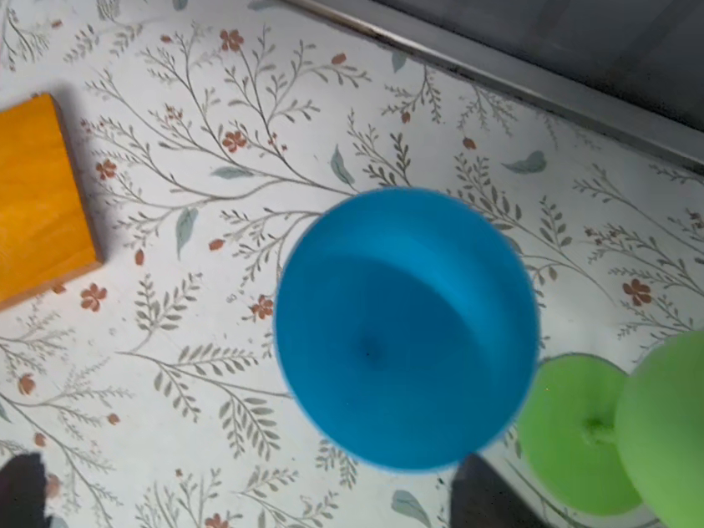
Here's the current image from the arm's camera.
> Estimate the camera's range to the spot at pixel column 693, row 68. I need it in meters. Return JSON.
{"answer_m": 0.375}
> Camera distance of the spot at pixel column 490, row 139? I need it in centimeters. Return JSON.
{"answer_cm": 38.4}
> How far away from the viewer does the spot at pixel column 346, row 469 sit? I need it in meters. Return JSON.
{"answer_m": 0.336}
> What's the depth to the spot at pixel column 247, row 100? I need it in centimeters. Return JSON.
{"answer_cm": 37.5}
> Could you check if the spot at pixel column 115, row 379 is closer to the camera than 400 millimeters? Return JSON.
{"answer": true}
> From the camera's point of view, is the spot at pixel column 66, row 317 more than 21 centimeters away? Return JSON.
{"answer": true}
